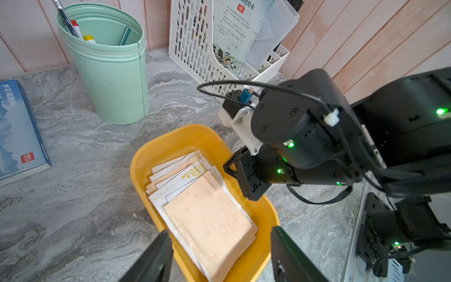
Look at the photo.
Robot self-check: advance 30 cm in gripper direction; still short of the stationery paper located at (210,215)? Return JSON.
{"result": false}
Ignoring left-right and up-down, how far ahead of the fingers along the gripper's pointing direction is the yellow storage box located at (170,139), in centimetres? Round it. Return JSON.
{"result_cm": 19}
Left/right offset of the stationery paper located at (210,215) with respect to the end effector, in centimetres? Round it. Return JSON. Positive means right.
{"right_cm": -2}
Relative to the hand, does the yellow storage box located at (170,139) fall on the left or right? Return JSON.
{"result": "left"}
